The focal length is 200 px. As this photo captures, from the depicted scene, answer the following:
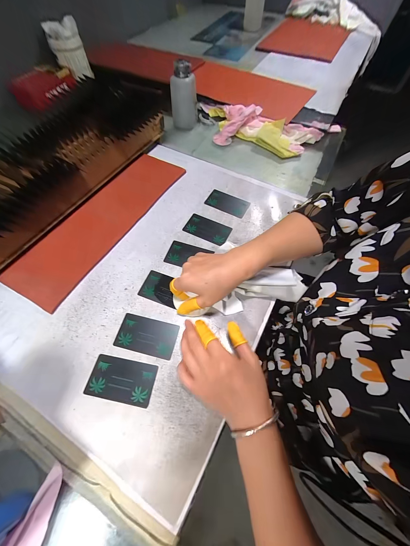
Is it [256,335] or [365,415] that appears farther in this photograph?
[256,335]

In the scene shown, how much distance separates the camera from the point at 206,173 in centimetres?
46.7

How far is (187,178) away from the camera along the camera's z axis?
1.475 ft

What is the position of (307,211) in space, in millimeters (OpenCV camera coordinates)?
(150, -90, 292)

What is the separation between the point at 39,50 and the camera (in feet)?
2.032

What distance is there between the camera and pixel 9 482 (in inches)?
8.85

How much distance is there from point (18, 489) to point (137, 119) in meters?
1.082

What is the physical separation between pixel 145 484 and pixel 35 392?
17.6 cm

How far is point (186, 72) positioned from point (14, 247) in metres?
0.517

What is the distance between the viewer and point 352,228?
10.54 inches

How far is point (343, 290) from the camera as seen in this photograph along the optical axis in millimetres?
192

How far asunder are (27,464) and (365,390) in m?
0.368

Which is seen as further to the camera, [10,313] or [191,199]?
[191,199]

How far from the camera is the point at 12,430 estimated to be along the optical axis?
24.1cm

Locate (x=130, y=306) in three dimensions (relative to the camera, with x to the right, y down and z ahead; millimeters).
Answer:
(-116, 52, 312)

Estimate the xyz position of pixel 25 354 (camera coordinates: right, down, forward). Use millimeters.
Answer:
(-249, 113, 276)

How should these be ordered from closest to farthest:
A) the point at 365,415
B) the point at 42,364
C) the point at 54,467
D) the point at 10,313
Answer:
the point at 365,415, the point at 54,467, the point at 42,364, the point at 10,313

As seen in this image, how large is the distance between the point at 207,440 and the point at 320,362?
0.533 feet

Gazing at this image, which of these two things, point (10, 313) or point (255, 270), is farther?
point (10, 313)

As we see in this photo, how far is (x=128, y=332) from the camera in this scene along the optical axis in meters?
0.293

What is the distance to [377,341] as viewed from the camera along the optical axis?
0.136 meters

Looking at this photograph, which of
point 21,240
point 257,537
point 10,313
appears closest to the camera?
point 257,537

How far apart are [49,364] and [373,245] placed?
40.0 centimetres
